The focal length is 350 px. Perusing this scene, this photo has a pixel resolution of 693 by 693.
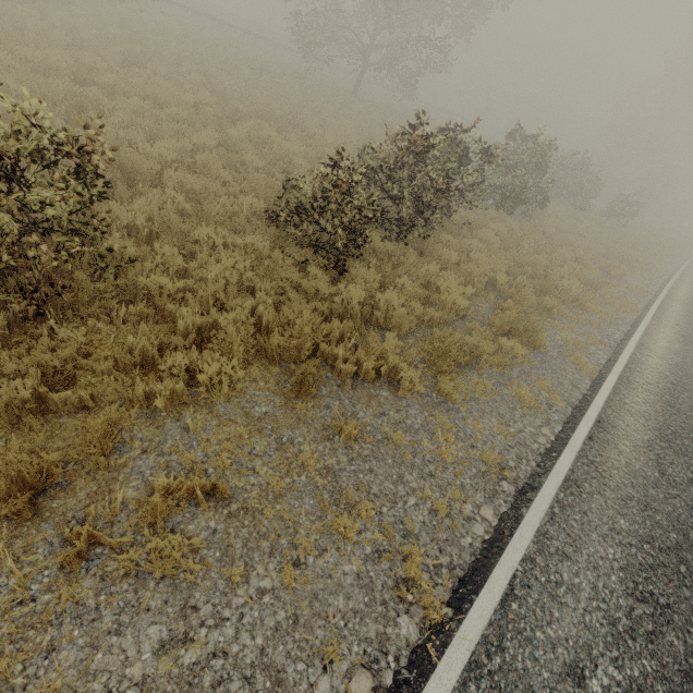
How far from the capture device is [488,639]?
316 centimetres

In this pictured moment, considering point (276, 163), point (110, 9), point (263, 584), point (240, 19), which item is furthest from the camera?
point (240, 19)

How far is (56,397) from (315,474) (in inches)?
108

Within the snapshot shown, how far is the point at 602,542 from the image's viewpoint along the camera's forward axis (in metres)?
4.35

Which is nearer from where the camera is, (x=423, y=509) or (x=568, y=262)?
(x=423, y=509)

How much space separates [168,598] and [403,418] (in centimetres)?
331

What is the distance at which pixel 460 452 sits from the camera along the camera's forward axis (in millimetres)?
4904

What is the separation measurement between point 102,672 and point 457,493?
141 inches

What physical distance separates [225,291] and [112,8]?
2504cm

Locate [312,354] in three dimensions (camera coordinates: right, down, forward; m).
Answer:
(-0.53, 0.13, 5.41)

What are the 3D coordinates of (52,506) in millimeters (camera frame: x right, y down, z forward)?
(-2461, 1339, 2928)

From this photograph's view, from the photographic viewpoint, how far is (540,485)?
4789 millimetres

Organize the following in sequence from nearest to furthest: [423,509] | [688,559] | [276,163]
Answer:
[423,509]
[688,559]
[276,163]

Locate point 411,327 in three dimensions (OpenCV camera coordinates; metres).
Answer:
(1.21, -0.35, 6.48)

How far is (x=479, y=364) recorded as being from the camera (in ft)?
21.1

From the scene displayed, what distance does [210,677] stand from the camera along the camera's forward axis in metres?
2.52

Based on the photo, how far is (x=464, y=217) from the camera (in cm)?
1331

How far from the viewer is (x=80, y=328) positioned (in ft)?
13.6

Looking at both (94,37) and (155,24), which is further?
(155,24)

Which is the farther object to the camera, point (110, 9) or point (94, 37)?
point (110, 9)

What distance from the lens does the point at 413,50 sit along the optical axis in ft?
79.1
